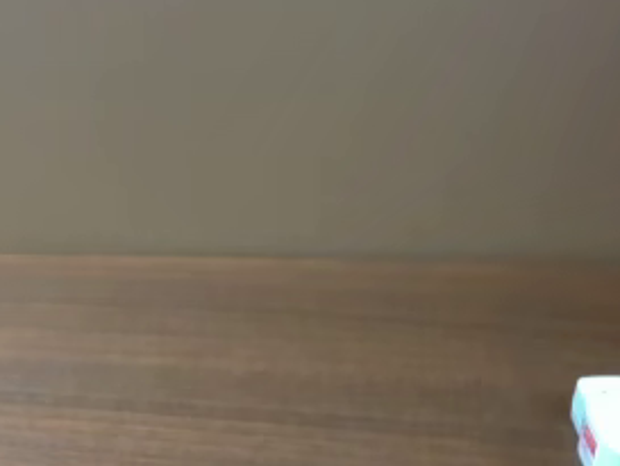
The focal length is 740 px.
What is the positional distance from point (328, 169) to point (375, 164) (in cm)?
3.8

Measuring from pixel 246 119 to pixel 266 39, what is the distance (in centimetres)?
6.4

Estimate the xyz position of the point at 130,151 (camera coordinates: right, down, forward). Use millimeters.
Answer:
(-152, -69, 610)

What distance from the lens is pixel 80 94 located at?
0.59 meters

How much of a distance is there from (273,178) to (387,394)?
232mm

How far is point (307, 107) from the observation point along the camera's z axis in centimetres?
59.4

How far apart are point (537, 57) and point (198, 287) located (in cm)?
30.3

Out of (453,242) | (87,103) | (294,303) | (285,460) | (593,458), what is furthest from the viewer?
(453,242)

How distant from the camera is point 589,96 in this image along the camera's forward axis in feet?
1.93

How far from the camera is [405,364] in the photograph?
482 mm

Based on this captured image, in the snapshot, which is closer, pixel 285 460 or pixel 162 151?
pixel 285 460

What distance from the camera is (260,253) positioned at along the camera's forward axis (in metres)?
0.64

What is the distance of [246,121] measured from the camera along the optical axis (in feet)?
1.97

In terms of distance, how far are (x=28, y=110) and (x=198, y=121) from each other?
146 mm

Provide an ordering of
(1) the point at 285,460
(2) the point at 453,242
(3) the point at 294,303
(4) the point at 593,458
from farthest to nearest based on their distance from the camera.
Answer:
1. (2) the point at 453,242
2. (3) the point at 294,303
3. (1) the point at 285,460
4. (4) the point at 593,458

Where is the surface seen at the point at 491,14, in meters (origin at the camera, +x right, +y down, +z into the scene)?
(0.126, -0.156, 0.567)

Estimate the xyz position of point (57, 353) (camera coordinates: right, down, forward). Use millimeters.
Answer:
(-174, 83, 486)

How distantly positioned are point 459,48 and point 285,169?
0.519 ft

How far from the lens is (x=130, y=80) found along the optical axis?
58.8 cm

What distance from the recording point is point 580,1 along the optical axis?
0.56 meters

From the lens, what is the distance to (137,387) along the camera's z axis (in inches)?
17.71

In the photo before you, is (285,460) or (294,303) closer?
(285,460)

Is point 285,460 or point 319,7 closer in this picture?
point 285,460
